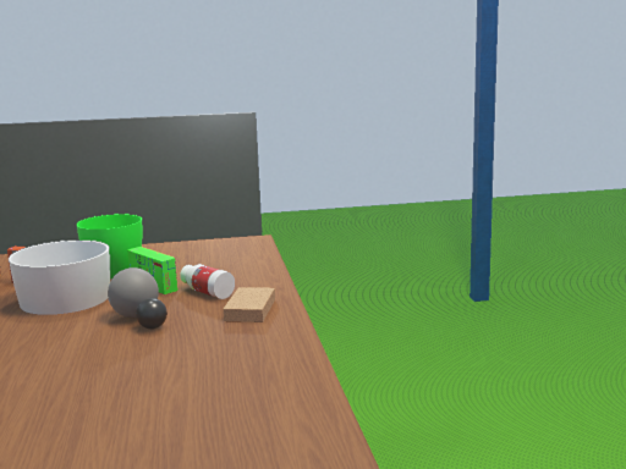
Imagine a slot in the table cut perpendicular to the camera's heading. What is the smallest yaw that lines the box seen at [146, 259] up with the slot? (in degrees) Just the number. 46
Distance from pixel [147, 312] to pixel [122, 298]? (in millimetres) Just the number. 53
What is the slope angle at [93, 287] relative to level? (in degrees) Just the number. 84
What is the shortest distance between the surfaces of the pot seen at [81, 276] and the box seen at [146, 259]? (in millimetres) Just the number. 44
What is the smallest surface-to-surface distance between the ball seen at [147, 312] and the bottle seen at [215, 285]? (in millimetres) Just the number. 103
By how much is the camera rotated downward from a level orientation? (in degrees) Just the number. 15
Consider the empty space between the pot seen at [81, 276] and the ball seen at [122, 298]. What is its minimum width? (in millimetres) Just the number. 48
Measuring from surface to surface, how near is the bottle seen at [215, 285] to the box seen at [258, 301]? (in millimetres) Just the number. 21
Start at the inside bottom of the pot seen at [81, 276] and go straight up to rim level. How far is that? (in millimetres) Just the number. 75
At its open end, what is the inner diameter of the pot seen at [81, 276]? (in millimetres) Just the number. 142
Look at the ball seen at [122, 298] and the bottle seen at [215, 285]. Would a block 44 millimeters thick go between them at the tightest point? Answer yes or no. yes
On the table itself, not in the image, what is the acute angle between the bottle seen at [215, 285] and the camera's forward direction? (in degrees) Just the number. 46
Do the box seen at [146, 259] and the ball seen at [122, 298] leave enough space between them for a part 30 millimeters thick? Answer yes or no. yes
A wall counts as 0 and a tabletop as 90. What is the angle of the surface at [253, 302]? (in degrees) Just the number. 90
